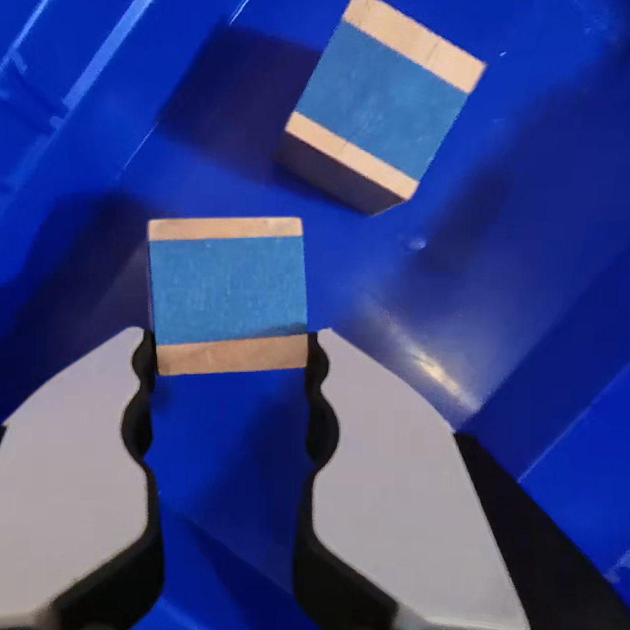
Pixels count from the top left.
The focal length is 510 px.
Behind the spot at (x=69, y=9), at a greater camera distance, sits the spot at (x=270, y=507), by 8.6 cm.
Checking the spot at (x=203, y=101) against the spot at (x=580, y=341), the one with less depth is the spot at (x=203, y=101).
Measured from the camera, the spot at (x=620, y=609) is 6.9 cm away.
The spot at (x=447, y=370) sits 19.8 cm from the camera.
